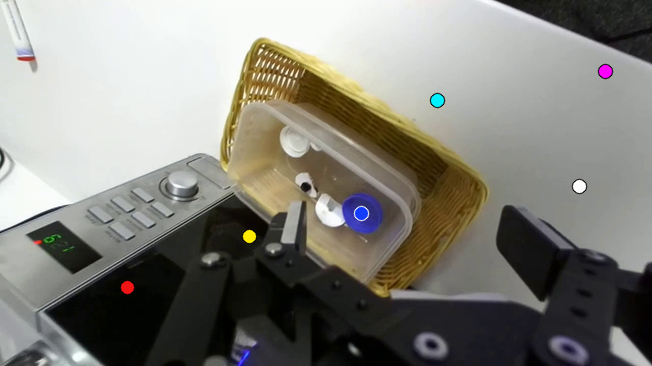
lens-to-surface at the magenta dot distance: 269 millimeters.
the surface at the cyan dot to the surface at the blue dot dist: 129 millimeters.
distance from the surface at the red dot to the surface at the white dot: 388 millimeters.
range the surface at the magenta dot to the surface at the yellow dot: 345 millimeters.
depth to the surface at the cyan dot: 331 millimeters.
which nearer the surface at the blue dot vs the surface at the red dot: The surface at the red dot.
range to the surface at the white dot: 305 millimeters.
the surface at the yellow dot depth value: 374 millimeters.
